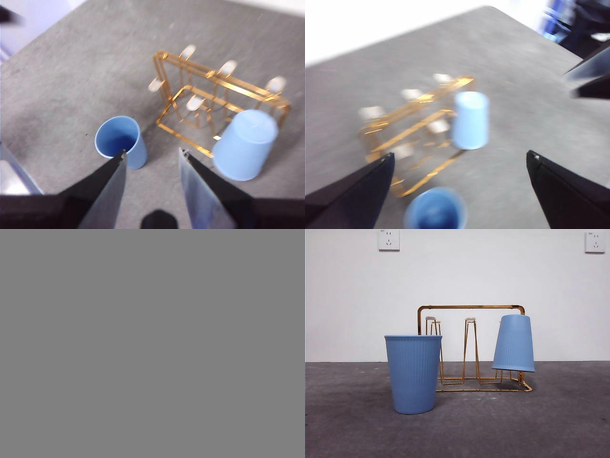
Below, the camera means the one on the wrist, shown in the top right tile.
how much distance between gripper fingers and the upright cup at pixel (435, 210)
12 inches.
